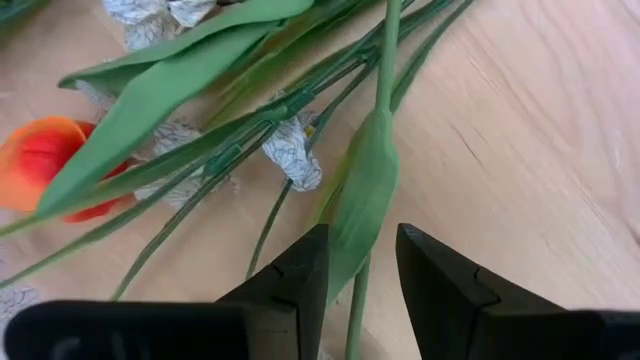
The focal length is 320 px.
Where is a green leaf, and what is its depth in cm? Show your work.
Pixel: (178, 76)
Edges: (44, 194), (232, 28)
Size in the image = √((232 - 44)² + (194 - 28)²) = 251 px
Real size ≈ 7.3 cm
Depth = focal length × real size / size in the image = 320 × 7.3 / 251 = 9.3 cm
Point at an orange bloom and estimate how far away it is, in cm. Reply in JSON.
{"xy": [43, 144], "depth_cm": 10.0}
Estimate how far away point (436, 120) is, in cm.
11.4
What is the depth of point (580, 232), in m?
0.12
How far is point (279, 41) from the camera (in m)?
0.11
